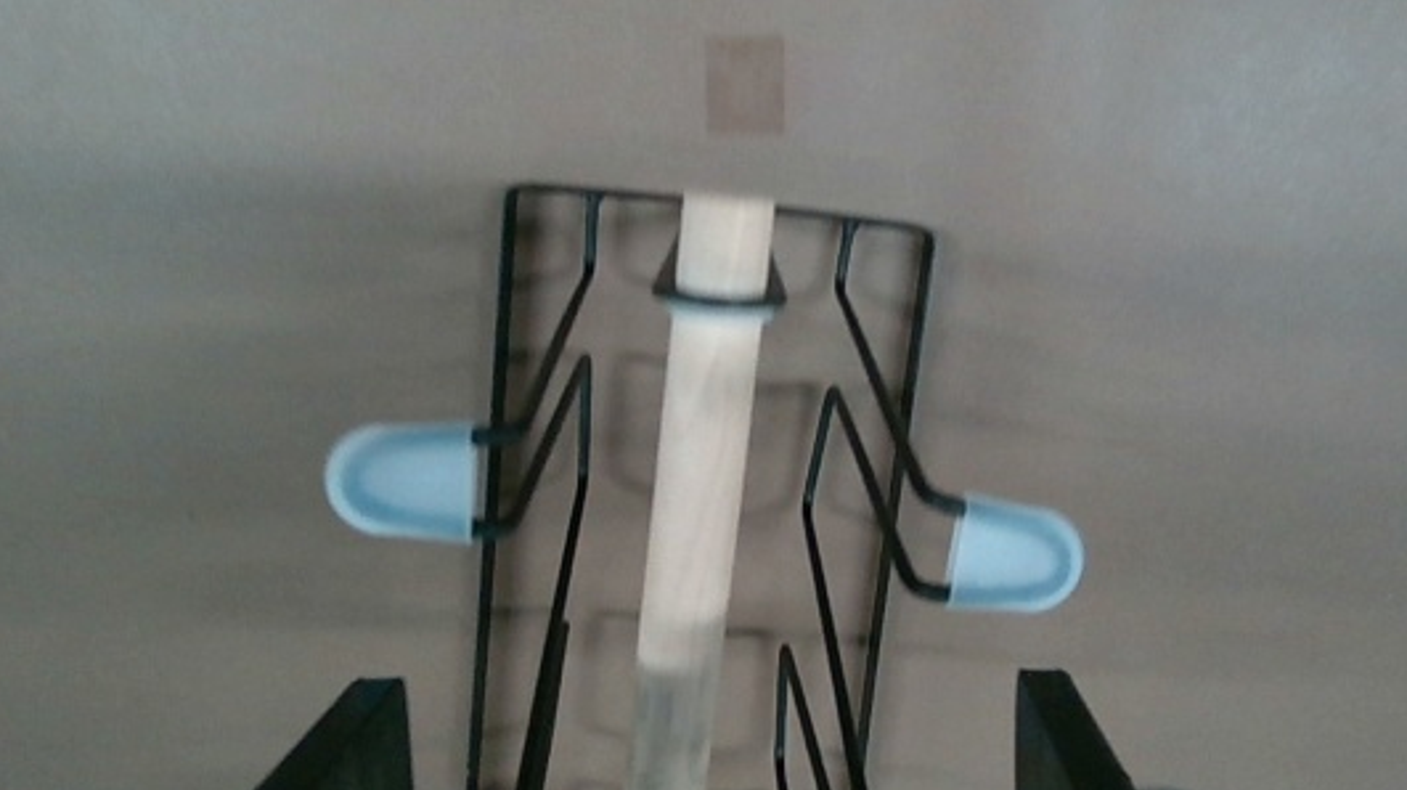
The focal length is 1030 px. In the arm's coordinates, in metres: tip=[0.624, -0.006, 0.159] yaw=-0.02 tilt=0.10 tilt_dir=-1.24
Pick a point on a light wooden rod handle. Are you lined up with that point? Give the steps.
Light wooden rod handle: at (682, 534)
Spot straight below the gripper: (722, 581)
Gap right in the image ≈ -0.007 m
Gap up in the image ≈ 0.011 m
Image right, in the arm's axes = (cos(yaw), sin(yaw)) = (cos(-0.02), sin(-0.02)) = (1.000, -0.020)
Image up, in the arm's axes = (-sin(yaw), cos(yaw)) = (0.020, 1.000)
Move = gap right · image right + gap up · image up = -0.007 · (1.000, -0.020) + 0.011 · (0.020, 1.000) = (-0.007, 0.011) m
New position = tip + move = (0.624, -0.006) + (-0.007, 0.011) = (0.617, 0.005) m
Distance to move = √((-0.007)² + 0.011²) = 0.013 m
Lined up (within 0.02 m)? 0.013 < 0.02, so yes
